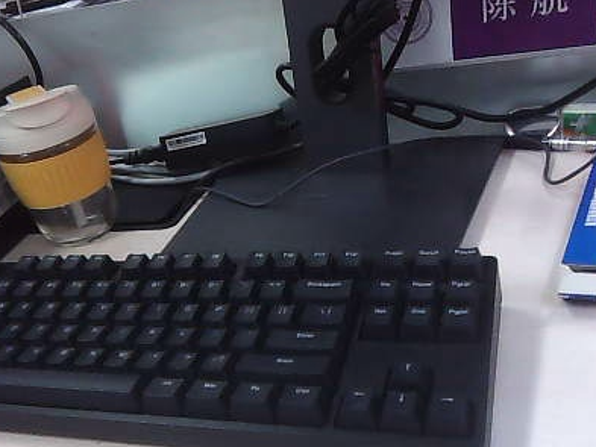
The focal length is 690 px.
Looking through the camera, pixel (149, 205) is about 61.9 cm away.
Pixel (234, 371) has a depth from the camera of 33.5 cm.
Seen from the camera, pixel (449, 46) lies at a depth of 59.2 cm.
